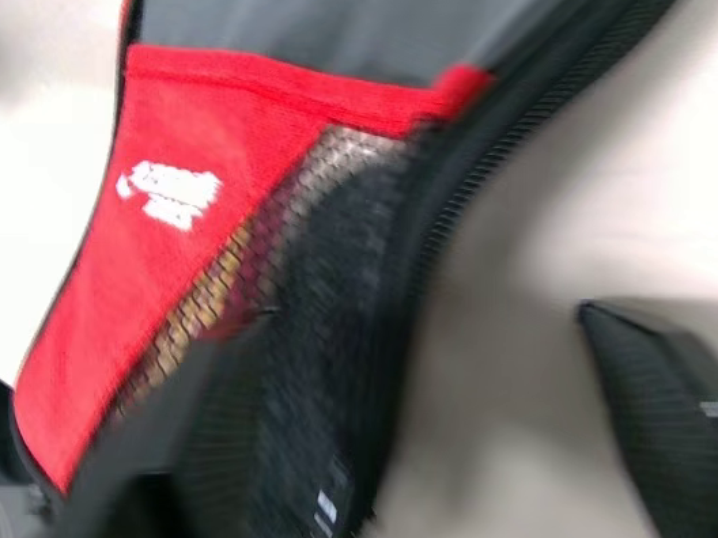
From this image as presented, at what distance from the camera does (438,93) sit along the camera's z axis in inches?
4.10

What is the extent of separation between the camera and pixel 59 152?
0.714ft

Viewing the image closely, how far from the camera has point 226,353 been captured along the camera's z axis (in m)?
0.082

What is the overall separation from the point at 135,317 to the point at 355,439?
0.245 feet

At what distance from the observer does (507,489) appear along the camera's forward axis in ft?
0.359

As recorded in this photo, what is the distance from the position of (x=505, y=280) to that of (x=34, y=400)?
14.4cm

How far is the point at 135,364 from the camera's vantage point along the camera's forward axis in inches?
5.52

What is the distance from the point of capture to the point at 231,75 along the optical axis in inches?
5.43

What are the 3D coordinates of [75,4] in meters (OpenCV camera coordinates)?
(-0.121, -0.113, 0.231)

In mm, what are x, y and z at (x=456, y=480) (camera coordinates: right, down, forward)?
(21, 46, 115)

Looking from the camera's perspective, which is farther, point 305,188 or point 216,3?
point 216,3

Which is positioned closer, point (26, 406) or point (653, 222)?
point (653, 222)

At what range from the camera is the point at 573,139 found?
113 mm

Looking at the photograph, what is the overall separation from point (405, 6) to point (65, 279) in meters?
0.154

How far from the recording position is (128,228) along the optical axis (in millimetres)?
152

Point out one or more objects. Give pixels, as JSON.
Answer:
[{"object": "black mesh", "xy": [234, 291]}]

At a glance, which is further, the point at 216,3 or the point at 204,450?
the point at 216,3

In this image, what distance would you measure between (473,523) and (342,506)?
0.098 feet
